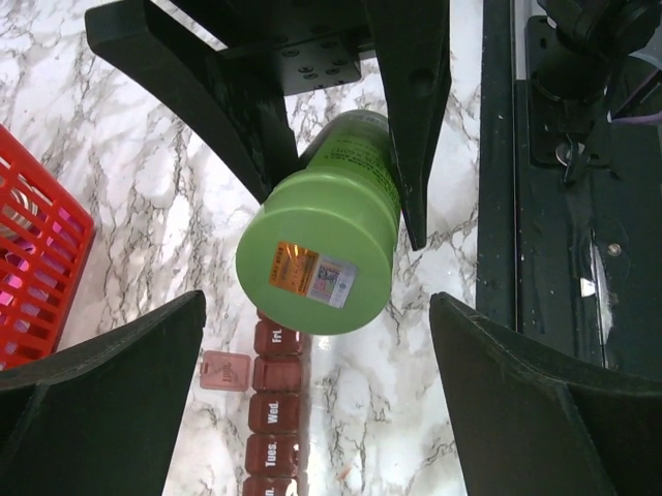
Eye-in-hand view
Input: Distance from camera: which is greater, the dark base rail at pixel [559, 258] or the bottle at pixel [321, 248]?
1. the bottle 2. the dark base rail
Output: 2
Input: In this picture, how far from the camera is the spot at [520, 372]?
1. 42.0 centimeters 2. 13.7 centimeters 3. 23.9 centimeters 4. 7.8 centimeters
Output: 4
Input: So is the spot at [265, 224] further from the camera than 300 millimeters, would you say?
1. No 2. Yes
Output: 1
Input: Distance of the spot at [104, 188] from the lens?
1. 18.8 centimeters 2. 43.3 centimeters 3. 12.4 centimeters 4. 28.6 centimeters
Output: 2
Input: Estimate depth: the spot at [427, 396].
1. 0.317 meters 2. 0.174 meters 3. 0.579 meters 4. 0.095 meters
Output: 1
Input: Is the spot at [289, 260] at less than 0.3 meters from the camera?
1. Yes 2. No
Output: 1
